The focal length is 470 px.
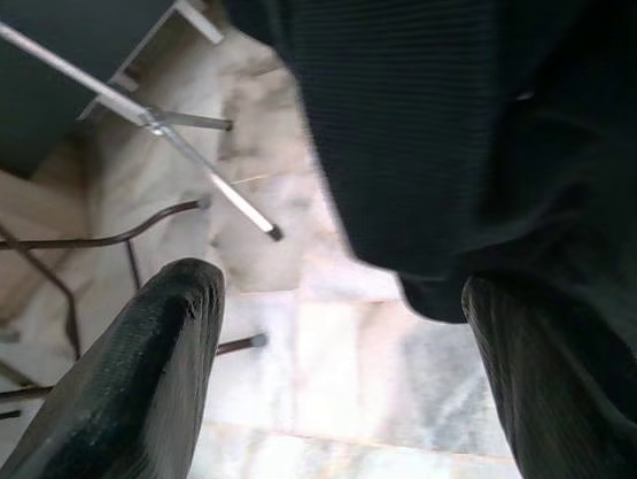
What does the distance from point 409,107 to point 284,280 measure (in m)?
0.907

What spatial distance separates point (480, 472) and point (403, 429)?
133mm

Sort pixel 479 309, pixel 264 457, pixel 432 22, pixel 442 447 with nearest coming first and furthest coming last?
pixel 432 22
pixel 479 309
pixel 442 447
pixel 264 457

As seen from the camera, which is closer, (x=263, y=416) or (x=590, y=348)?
(x=590, y=348)

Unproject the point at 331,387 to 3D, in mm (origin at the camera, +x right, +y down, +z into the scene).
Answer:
(23, 268, 832)

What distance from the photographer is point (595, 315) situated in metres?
0.070

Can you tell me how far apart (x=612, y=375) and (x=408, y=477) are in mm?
756

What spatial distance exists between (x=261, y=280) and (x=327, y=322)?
20.4 cm

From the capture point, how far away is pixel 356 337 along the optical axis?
84.0cm

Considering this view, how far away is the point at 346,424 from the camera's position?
0.801m

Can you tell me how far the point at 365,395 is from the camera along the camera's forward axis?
31.61 inches

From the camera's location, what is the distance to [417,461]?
72.0 centimetres

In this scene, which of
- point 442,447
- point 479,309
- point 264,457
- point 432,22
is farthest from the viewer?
point 264,457

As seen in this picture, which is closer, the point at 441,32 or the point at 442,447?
the point at 441,32

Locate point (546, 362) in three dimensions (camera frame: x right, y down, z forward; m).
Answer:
(0.034, 0.018, 0.068)

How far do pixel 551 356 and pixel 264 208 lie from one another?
1029 millimetres

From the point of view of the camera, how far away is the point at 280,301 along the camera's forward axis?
0.954m

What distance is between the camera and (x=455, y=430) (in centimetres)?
70.6

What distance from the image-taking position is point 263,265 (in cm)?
101.7

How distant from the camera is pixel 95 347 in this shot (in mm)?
65

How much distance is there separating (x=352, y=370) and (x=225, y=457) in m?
0.329

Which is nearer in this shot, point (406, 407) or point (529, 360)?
point (529, 360)

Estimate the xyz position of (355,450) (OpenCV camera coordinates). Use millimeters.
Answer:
(63, 360, 780)
